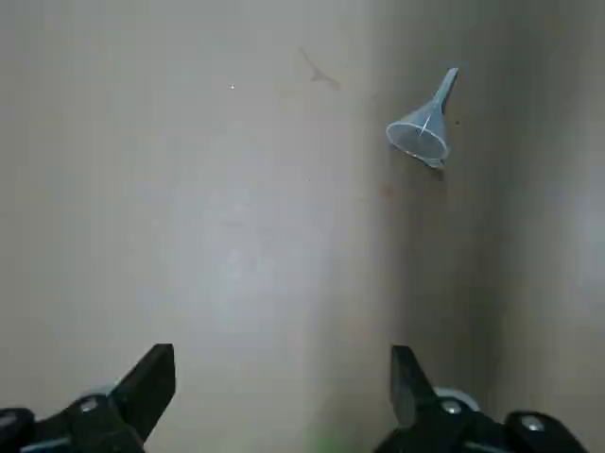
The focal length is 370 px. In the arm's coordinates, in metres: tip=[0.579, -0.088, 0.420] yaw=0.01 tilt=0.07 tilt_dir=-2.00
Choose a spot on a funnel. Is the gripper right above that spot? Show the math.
Funnel: at (419, 134)
Going straight down, the gripper lands at: (311, 212)
Offset right in the picture ≈ 0.154 m
Offset up in the picture ≈ 0.114 m
Picture right, in the arm's axes = (cos(yaw), sin(yaw)) = (cos(0.01), sin(0.01)) = (1.000, 0.010)
Picture up, in the arm's axes = (-sin(yaw), cos(yaw)) = (-0.010, 1.000)
Move = offset right * picture right + offset up * picture up = 0.154 * (1.000, 0.010) + 0.114 * (-0.010, 1.000) = (0.153, 0.116) m
Goal = tip + move = (0.579, -0.088) + (0.153, 0.116) = (0.732, 0.028) m
Distance to move = sqrt(0.153^2 + 0.116^2) = 0.192 m
Lined up (within 0.02 m)? 0.192 >= 0.02, so no
